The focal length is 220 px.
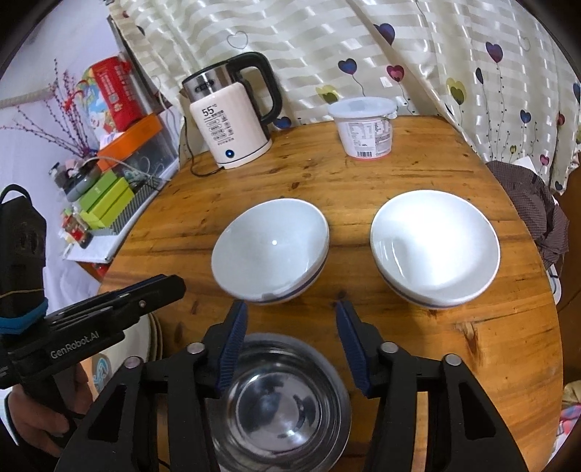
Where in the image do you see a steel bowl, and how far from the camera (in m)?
[287, 403], 0.154 m

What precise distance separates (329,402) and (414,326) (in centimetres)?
9.7

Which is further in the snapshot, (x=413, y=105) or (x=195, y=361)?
(x=413, y=105)

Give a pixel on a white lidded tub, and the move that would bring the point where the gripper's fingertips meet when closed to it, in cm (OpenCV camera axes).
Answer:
[363, 125], offset (10.9, -21.8, 15.8)

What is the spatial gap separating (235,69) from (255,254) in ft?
1.311

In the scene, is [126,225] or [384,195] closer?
[384,195]

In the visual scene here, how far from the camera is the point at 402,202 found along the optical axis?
0.583 feet

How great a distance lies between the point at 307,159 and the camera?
39.8cm

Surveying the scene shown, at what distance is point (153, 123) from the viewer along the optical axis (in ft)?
1.925

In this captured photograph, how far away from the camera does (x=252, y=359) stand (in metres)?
0.168

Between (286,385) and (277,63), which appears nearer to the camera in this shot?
(286,385)

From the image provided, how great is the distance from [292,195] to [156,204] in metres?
0.391

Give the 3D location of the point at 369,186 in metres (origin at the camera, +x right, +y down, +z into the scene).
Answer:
(0.114, -0.086, 0.298)

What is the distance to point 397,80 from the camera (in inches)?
15.94

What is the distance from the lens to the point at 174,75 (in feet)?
1.425

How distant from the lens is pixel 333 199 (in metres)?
0.302

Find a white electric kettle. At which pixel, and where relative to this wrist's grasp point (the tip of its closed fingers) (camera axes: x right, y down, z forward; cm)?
[232, 116], offset (-11.8, -30.1, 26.0)

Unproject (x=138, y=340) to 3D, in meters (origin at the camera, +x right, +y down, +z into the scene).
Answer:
(-0.211, 0.130, 0.237)

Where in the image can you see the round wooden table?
(454, 348)

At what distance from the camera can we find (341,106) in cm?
31.6

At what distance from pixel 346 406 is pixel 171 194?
22.64 inches
